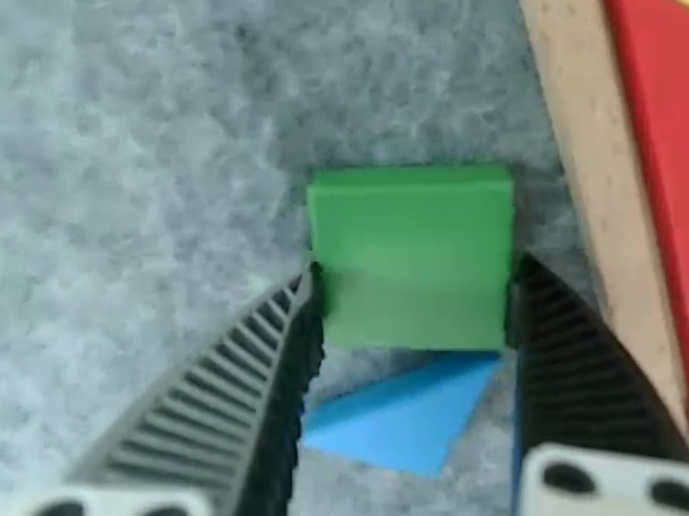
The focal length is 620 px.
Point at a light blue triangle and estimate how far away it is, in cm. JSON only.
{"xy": [402, 417], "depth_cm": 12.1}
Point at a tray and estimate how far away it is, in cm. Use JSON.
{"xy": [567, 124], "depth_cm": 9.8}
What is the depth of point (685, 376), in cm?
12.2
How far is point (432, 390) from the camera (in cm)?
11.9
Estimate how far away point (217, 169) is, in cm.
10.6
